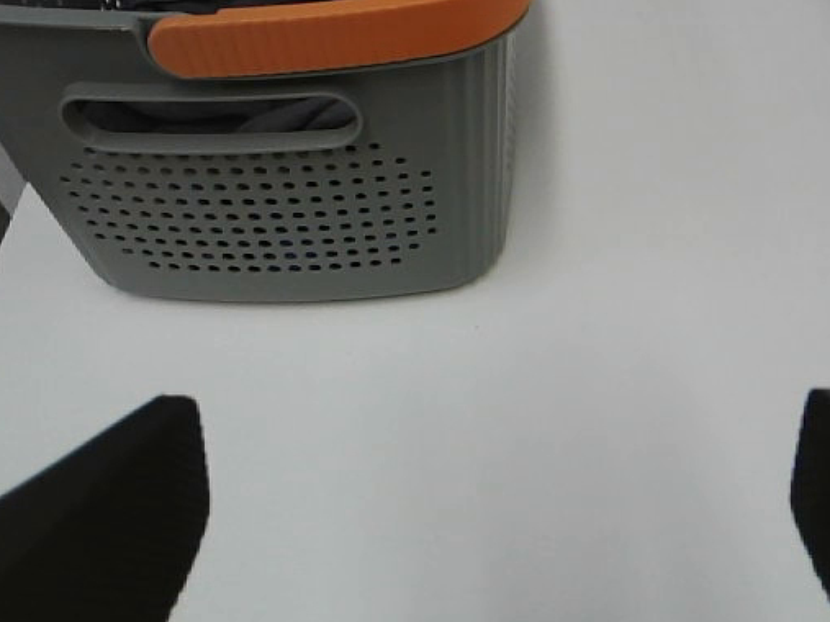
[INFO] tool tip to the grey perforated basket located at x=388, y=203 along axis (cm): 26.0
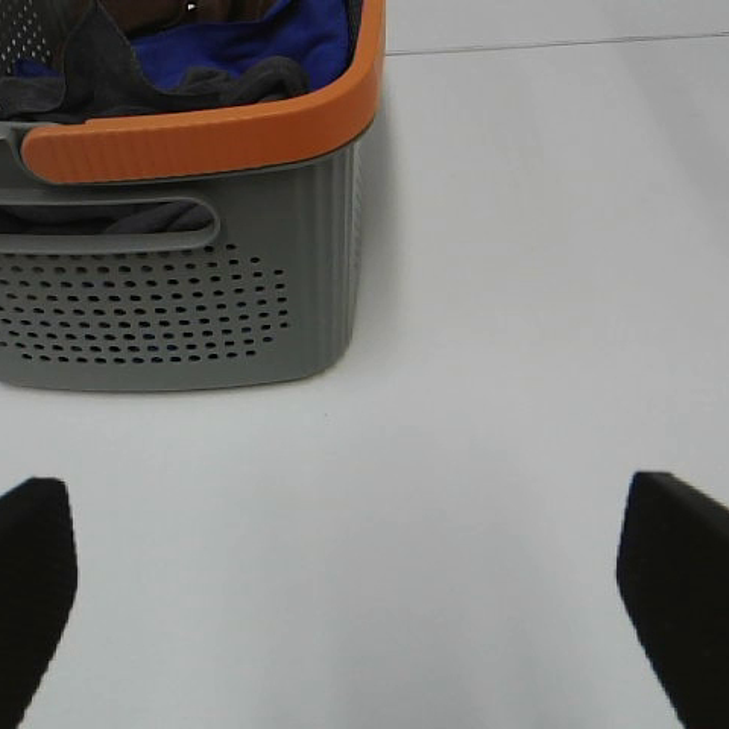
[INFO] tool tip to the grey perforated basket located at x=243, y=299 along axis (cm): 26.0
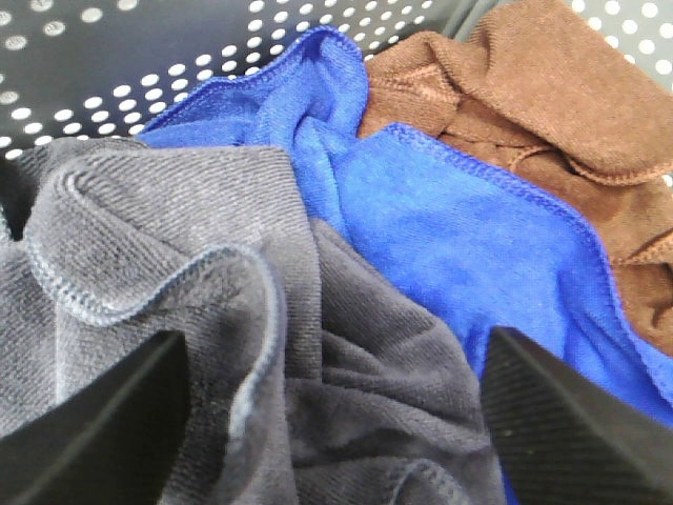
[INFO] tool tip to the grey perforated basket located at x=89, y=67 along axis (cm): 6.7
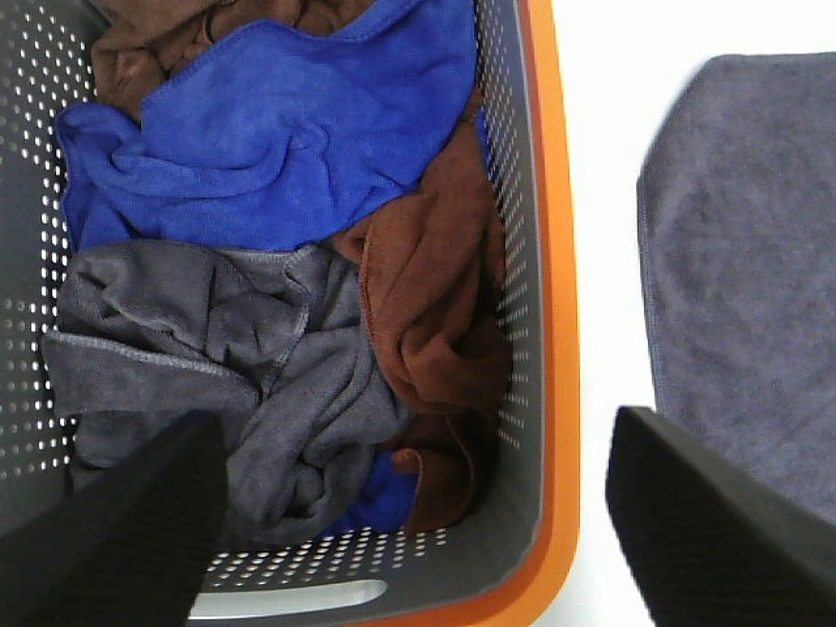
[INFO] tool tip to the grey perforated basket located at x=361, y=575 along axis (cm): 12.6
